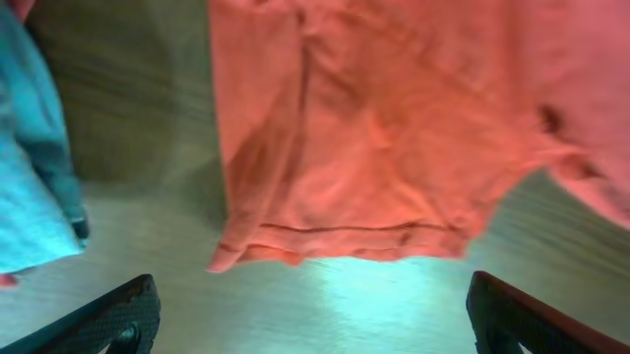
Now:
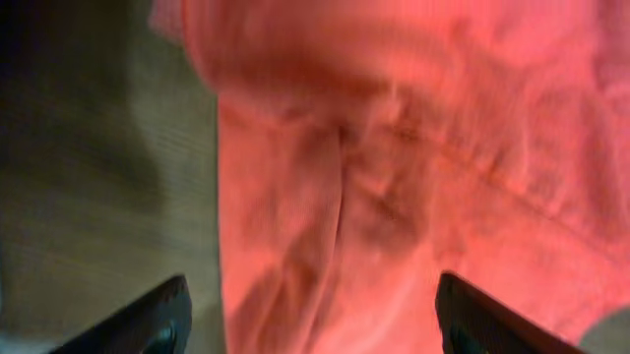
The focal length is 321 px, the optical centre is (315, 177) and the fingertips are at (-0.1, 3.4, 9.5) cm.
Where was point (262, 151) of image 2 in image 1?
[242, 31]
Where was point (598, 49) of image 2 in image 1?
out of view
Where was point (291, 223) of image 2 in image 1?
[266, 91]
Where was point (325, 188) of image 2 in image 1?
[289, 62]
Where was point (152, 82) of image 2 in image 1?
out of view
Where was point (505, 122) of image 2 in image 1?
[434, 11]
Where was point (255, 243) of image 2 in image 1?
[241, 108]
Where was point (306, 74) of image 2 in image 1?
out of view
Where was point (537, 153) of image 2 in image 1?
[463, 38]
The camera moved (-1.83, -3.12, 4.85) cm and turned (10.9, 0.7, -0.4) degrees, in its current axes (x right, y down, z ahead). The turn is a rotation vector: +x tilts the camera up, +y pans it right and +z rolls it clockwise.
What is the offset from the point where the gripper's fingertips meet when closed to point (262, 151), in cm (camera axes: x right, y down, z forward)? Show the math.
Same point in image 1: (242, 31)
Lens distortion: small
With the camera's turn undone = (242, 31) rotated by (-10.9, -0.7, 0.4) degrees = (243, 99)
Disparity in y = 99 − 151 = -52 px
Pixels from centre = 99 − 177 = -78 px
Depth = (focal length × move down − pixels from centre × move ahead) ÷ disparity = (321 × (-3.12) − (-78) × 4.85) ÷ (-52) = (-1001.52 − (-378.3)) ÷ (-52) = -623.22 ÷ (-52) = 12.0 cm
Right of the camera = (x − centre x) × depth ÷ focal length = (262 − 315) × 12.0 ÷ 321 = -2.0 cm
Down from the camera = (y − centre y) × depth ÷ focal length = (151 − 177) × 12.0 ÷ 321 = -1.0 cm
From the fingertips = (right, down, depth) − fingertips = (-2.0, -1.0, 12.0) − (-0.1, 3.4, 9.5) = (-1.9, -4.4, 2.5) cm
Between the fingers? no
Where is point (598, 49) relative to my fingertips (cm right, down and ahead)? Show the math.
Same point in image 1: out of view, so can't triangulate
Estimated depth ≈ 12.9 cm
Right of the camera = (x − centre x) × depth ÷ focal length = (598 − 315) × 12.9 ÷ 321 = 11.4 cm
Down from the camera = (y − centre y) × depth ÷ focal length = (49 − 177) × 12.9 ÷ 321 = -5.1 cm
From the fingertips = (right, down, depth) − fingertips = (11.4, -5.1, 12.9) − (-0.1, 3.4, 9.5) = (11.5, -8.5, 3.4) cm
Between the fingers? no
